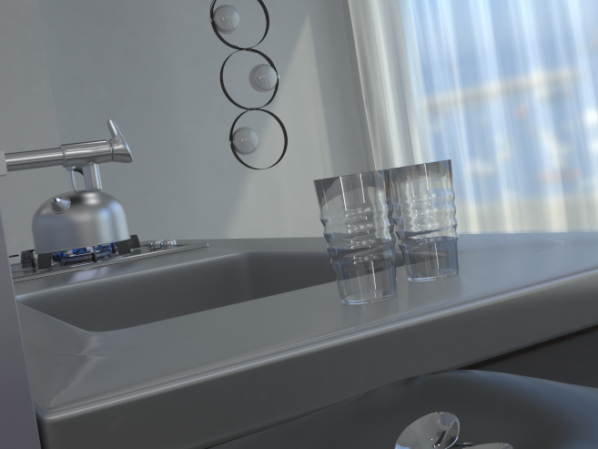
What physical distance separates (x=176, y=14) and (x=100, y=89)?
0.69m

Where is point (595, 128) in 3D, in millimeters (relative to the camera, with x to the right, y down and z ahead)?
(1358, -437, 3630)

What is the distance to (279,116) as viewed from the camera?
533cm

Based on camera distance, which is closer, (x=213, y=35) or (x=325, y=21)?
(x=213, y=35)

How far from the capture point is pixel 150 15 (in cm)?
496

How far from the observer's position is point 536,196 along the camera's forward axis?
411cm

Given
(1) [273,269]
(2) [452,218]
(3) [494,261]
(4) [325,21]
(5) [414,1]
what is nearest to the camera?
(2) [452,218]

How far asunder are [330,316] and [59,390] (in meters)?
0.23

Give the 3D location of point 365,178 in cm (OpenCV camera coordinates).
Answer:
(6, -4, 72)

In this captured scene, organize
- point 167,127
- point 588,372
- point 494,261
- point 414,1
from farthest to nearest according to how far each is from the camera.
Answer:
1. point 167,127
2. point 414,1
3. point 494,261
4. point 588,372

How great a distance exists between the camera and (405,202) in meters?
0.81

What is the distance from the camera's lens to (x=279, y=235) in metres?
5.31

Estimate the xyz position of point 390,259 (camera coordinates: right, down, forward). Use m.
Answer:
(0.08, 0.03, 0.74)

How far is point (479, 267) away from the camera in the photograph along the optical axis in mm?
857

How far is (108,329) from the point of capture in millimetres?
1550

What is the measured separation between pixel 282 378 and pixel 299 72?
4939mm

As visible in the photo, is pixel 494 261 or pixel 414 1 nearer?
pixel 494 261

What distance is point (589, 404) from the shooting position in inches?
15.7

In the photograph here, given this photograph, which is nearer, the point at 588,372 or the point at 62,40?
the point at 588,372

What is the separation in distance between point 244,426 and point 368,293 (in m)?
0.20

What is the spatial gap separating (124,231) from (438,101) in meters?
3.08

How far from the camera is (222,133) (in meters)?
5.15

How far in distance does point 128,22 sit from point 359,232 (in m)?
4.48
